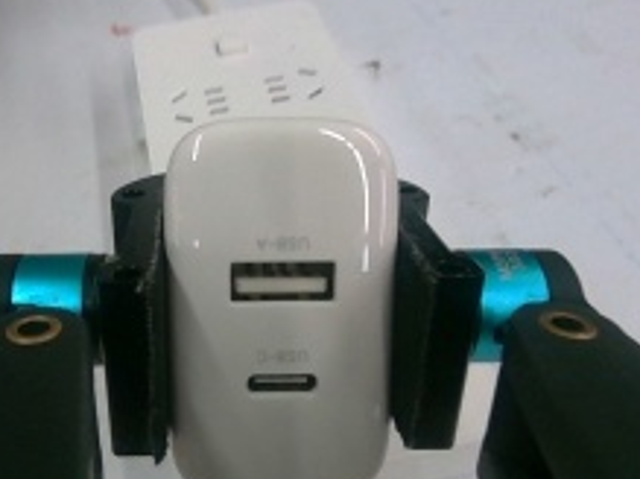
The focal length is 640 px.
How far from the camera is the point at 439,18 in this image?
13.53 inches

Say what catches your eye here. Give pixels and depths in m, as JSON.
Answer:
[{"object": "white USB charger", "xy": [282, 308], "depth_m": 0.095}, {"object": "strip", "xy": [246, 65], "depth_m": 0.271}]

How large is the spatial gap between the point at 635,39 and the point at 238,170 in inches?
11.89

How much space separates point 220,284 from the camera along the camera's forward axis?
9.4cm

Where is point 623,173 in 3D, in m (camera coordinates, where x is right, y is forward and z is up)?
(0.120, 0.280, 0.026)

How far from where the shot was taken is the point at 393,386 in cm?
10.3

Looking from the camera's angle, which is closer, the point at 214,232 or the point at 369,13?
the point at 214,232

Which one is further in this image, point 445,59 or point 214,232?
point 445,59

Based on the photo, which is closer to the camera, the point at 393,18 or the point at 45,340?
the point at 45,340

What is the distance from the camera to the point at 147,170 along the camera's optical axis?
27.2cm

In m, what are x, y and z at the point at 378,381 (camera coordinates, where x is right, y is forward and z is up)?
(0.009, 0.100, -0.022)

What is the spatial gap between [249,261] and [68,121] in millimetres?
234

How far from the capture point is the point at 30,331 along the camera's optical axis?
0.237 feet

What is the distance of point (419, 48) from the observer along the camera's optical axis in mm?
329

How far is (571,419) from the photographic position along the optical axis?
0.215 ft

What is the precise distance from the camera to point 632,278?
0.248 meters

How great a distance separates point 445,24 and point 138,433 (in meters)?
0.300
